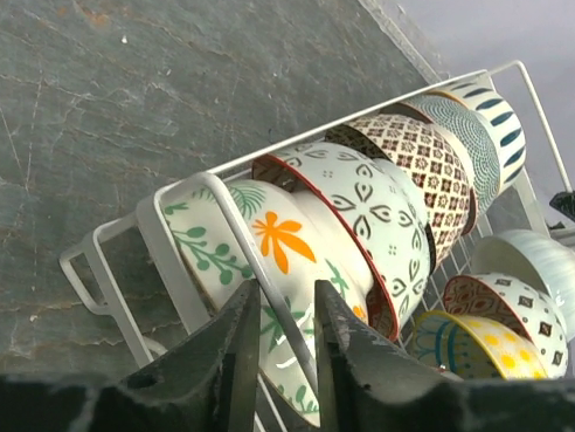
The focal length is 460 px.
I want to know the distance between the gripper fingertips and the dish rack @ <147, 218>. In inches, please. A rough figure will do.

About 2 in.

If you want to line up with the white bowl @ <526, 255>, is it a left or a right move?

The answer is right.

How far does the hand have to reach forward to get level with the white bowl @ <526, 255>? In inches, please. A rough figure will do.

That'd be 6 in.

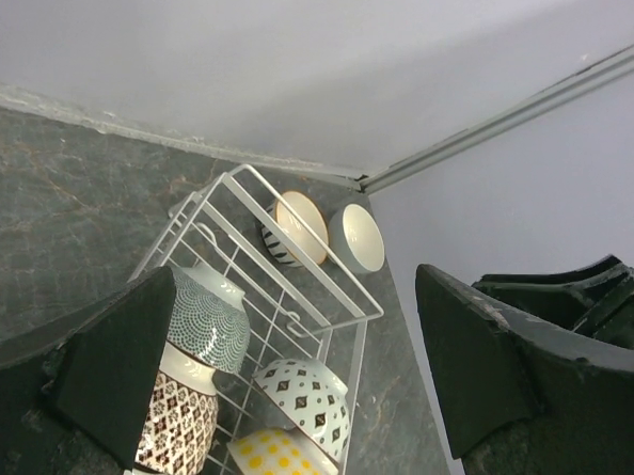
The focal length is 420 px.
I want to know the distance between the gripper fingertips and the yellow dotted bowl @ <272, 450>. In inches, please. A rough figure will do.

About 10 in.

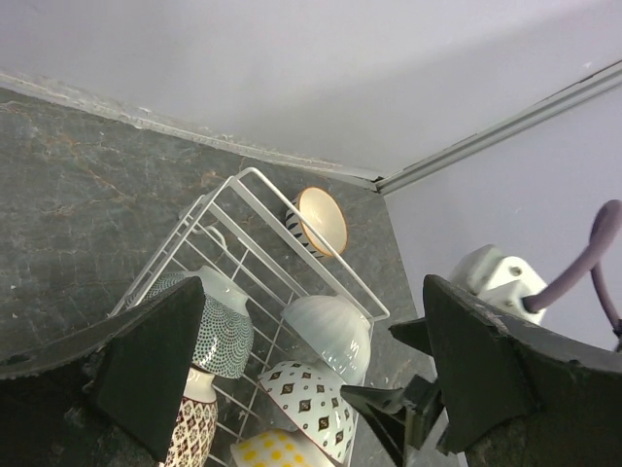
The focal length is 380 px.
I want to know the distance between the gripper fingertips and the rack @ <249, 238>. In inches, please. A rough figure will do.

About 12 in.

